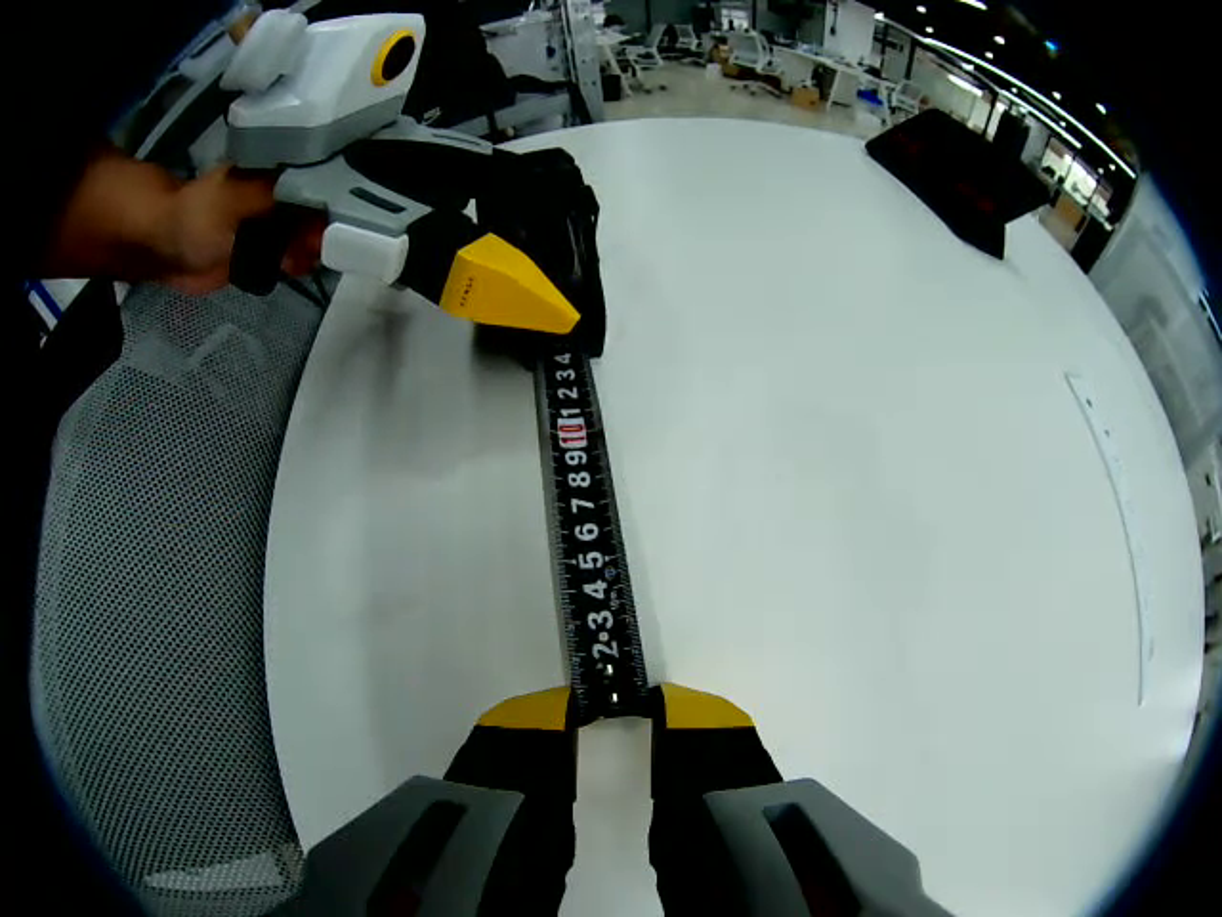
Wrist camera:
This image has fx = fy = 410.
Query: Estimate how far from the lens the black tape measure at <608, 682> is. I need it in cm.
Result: 10.5
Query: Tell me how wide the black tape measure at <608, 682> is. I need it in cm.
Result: 2.1
